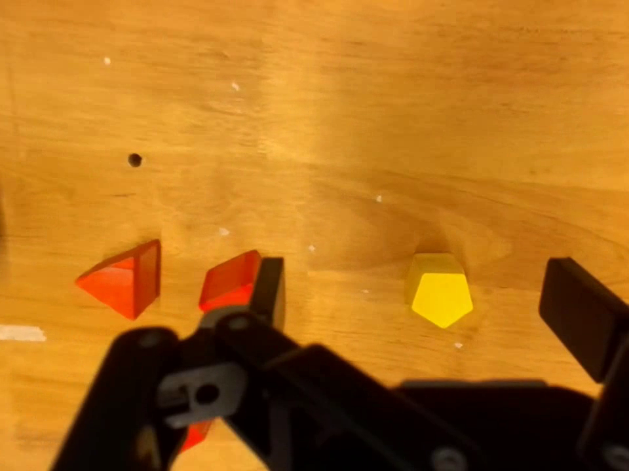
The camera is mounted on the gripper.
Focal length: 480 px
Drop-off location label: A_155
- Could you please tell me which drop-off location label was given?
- The drop-off location label is A_155.
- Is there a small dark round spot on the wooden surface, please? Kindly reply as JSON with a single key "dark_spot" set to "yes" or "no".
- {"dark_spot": "yes"}
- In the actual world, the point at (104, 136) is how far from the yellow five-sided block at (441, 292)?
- It's about 25.0 cm.
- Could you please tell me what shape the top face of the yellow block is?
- A pentagon
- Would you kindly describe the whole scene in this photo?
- A black gripper reaches in from the bottom of the view over a wooden surface with visible grain. Several small coloured blocks rest on the wood, with red ones towards the left and a yellow one towards the right. There is also a small dark spot and a few pale marks on the surface.
